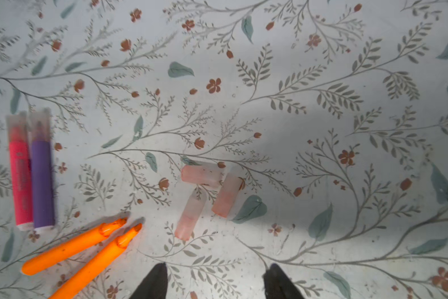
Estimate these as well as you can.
Input: As a diptych made by cutting this image in two, which panel omits the capped pink pen near [20, 177], right or left?
Output: right
Input: If a printed copy of the photo were rotated by 180 degrees twice, where would the purple pen near [42, 177] be, left or right?
Output: left
Input: If this photo were flipped top-to-bottom, on which side would the purple pen near [42, 177] appear, right or left?
Output: left
